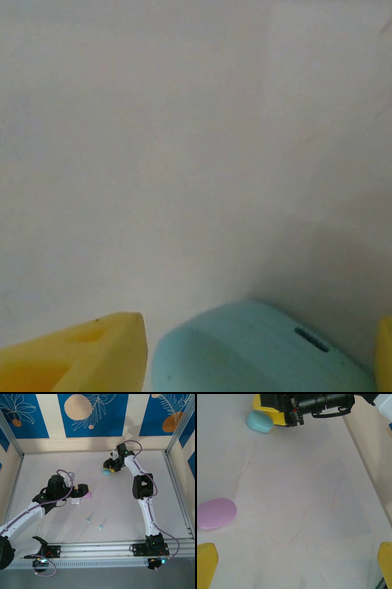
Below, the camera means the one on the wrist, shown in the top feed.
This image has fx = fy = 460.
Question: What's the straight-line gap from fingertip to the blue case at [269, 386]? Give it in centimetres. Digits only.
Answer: 1.0

